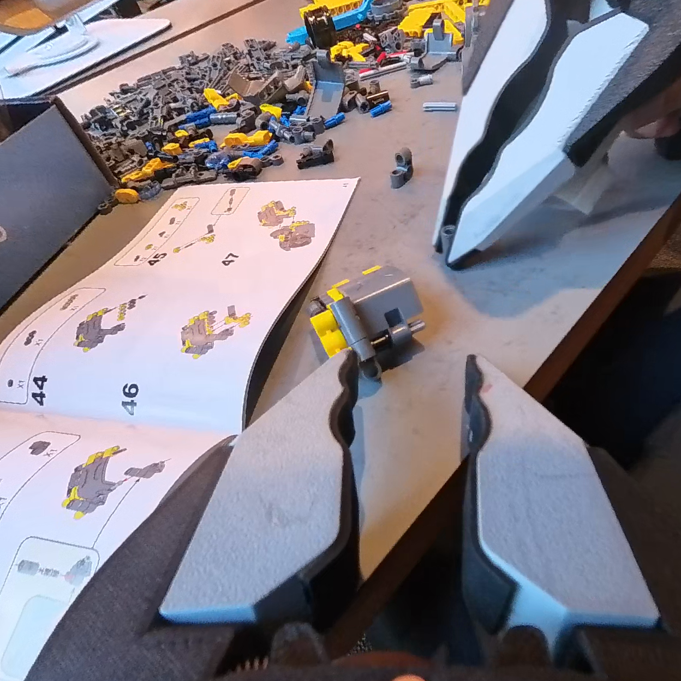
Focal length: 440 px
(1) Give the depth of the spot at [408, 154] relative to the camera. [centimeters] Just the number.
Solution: 26.3
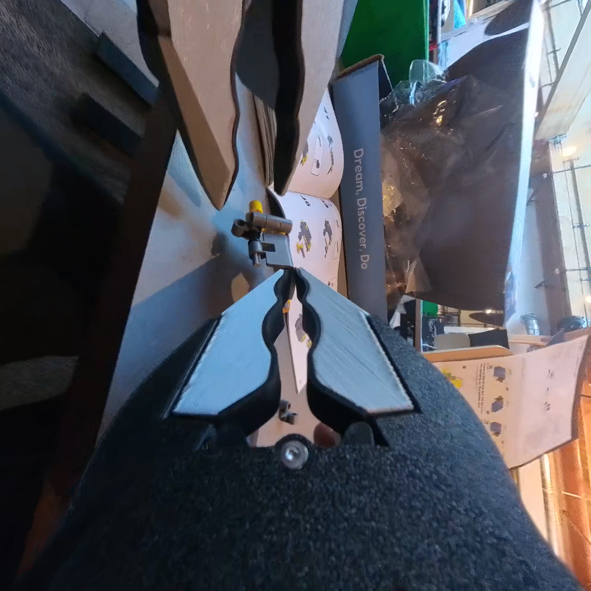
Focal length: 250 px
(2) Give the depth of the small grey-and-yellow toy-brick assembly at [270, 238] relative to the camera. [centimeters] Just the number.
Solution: 14.0
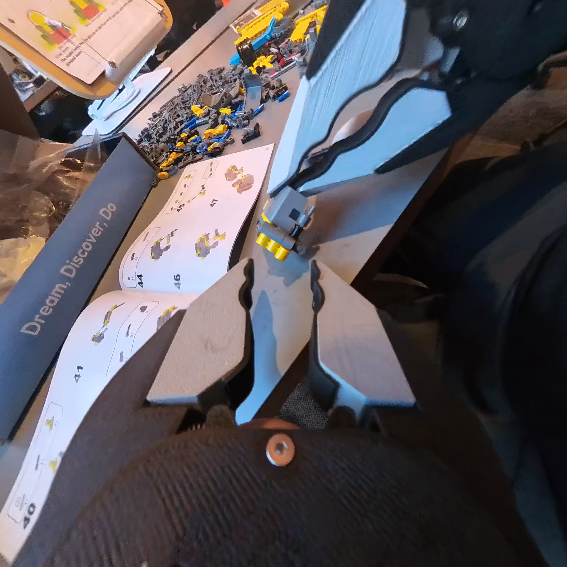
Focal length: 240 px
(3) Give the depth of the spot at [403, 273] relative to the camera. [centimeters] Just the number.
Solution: 39.1
